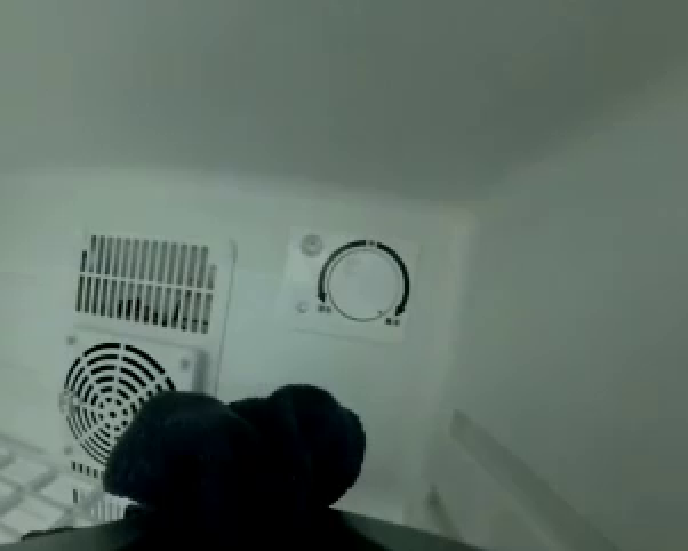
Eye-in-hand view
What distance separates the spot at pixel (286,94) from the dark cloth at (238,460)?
0.108 m
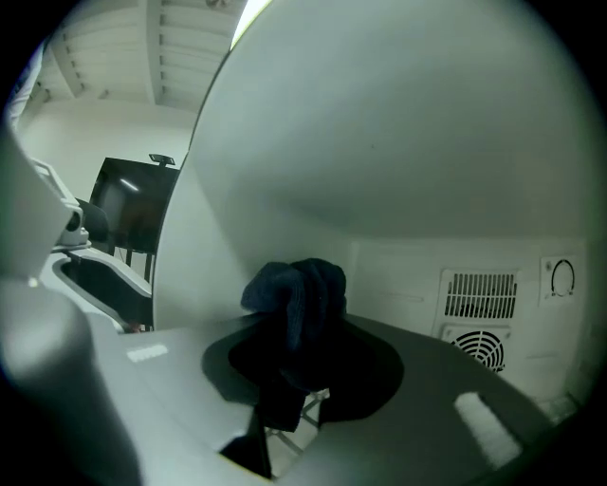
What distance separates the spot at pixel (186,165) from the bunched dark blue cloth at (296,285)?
0.100 m
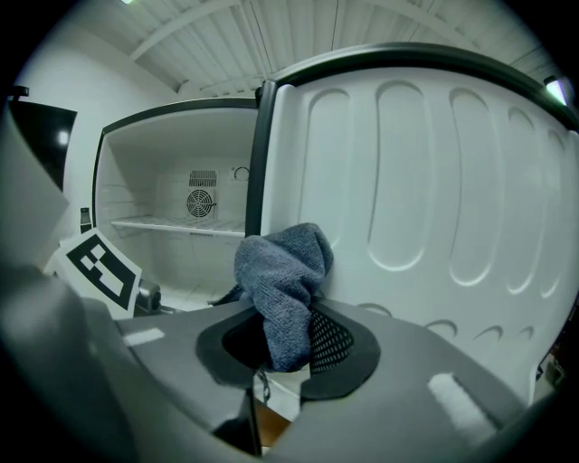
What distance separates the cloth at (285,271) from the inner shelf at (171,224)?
0.282 m
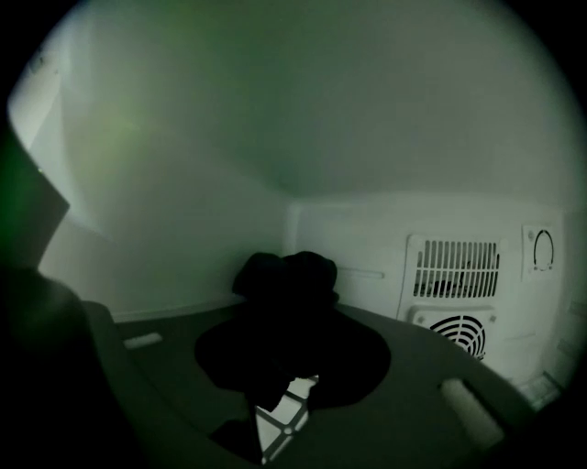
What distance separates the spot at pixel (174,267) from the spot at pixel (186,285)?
0.014 m
